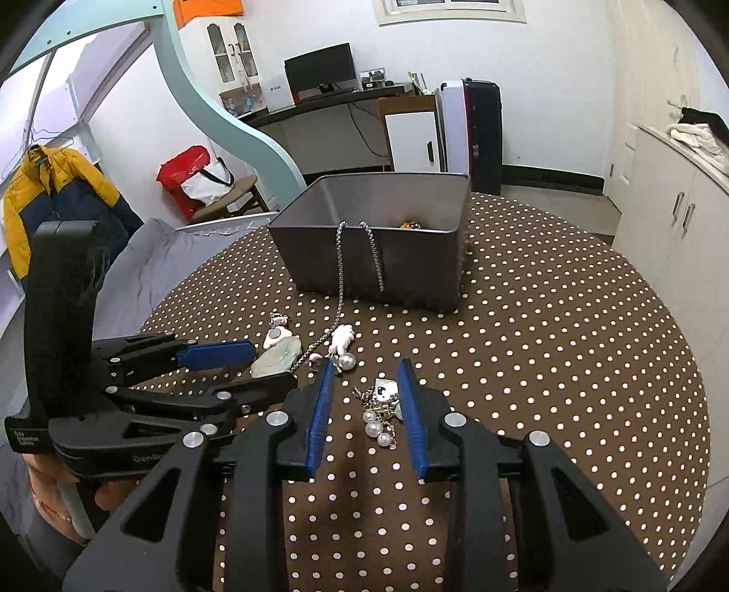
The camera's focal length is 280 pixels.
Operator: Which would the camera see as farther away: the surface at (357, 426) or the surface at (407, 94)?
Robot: The surface at (407, 94).
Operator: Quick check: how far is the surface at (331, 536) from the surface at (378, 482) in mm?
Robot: 39 millimeters.
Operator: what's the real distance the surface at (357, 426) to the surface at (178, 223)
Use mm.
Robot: 1851 millimeters.
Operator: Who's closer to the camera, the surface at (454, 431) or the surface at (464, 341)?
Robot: The surface at (454, 431).
